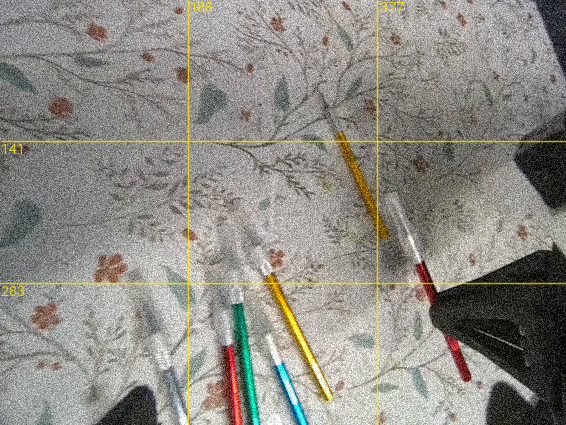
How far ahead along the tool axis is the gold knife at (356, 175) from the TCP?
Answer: about 228 millimeters
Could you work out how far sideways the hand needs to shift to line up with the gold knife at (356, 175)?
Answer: 34 millimeters right
